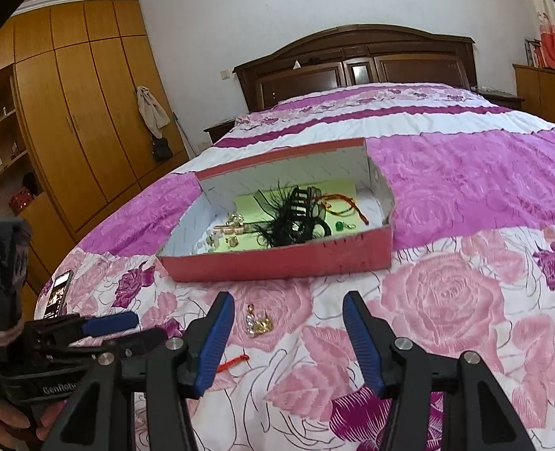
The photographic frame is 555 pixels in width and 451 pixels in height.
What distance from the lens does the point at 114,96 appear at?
5.214 feet

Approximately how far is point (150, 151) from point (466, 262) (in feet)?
8.01

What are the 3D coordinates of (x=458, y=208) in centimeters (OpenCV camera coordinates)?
(21.9, -2.2, 23.9)

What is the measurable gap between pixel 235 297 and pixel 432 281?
196mm

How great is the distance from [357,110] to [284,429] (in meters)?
1.10

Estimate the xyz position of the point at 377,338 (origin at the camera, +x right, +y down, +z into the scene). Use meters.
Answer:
(0.036, 0.041, 0.078)

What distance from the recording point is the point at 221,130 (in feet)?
6.35

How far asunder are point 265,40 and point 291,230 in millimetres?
2115

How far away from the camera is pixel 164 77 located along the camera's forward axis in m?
2.06

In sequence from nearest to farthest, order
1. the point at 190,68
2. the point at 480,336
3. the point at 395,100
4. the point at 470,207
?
the point at 480,336
the point at 470,207
the point at 395,100
the point at 190,68

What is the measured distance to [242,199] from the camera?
1.309ft

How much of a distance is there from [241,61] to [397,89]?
1.39 meters

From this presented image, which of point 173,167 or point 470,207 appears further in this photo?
point 173,167

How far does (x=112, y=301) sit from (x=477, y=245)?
0.47m

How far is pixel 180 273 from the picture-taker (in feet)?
0.94

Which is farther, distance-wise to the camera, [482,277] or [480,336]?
[482,277]

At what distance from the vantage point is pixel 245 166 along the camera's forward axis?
361 mm

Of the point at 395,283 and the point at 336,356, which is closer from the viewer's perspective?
the point at 336,356

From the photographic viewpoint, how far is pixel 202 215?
1.286ft

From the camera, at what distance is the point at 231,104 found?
6.903 ft

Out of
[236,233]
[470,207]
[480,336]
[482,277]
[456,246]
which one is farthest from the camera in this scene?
[236,233]

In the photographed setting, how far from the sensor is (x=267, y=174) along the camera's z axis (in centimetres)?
36.4

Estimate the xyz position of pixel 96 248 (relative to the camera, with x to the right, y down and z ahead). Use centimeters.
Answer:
(-43.3, 5.0, 47.2)
